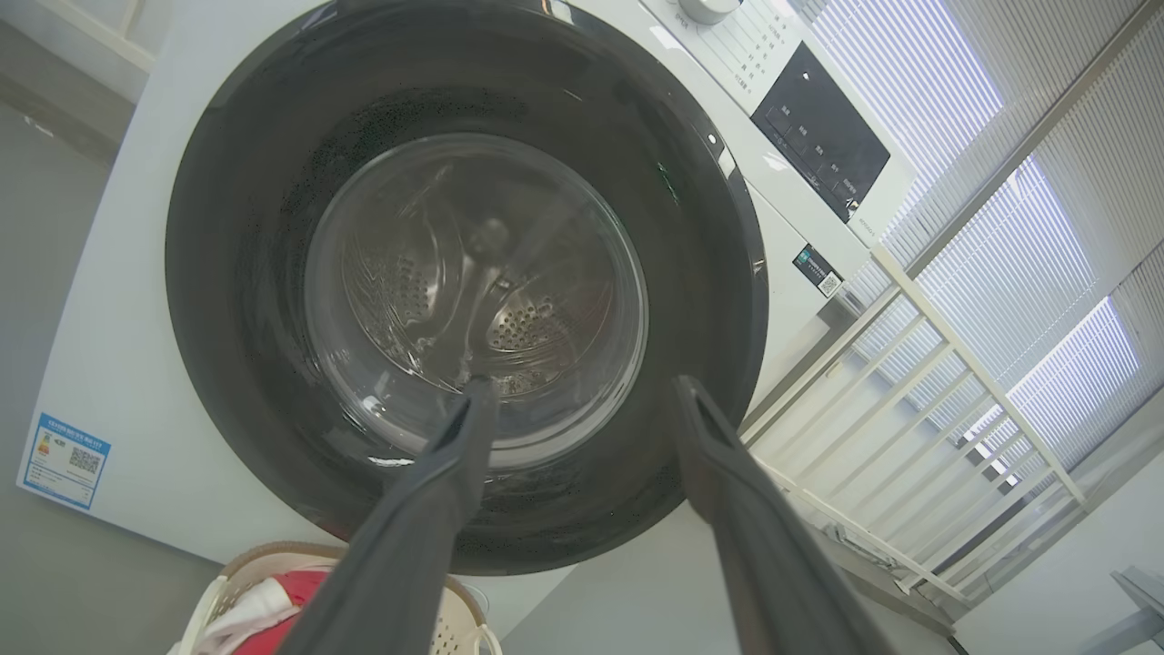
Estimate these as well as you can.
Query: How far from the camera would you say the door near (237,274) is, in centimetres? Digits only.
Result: 36.3
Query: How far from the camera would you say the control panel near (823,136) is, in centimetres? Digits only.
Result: 42.4
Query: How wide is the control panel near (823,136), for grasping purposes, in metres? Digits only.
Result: 0.084
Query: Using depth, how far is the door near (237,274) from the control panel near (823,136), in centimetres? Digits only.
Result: 54.7
